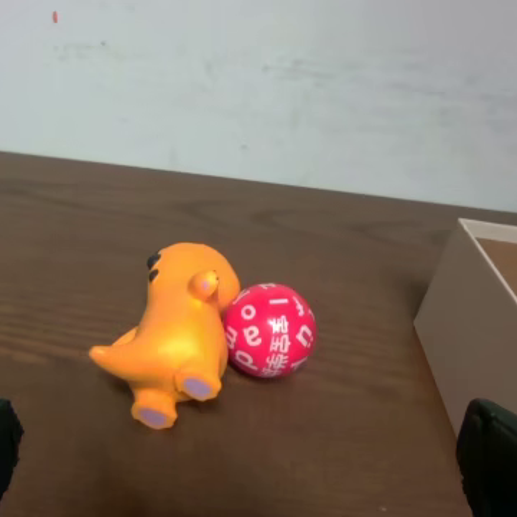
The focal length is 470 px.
estimated depth of the red numbered ball: 29.1 centimeters
sideways alignment to the red numbered ball: Right by 2.5 centimeters
end effector approach offset of the orange dinosaur: 13.4 centimeters
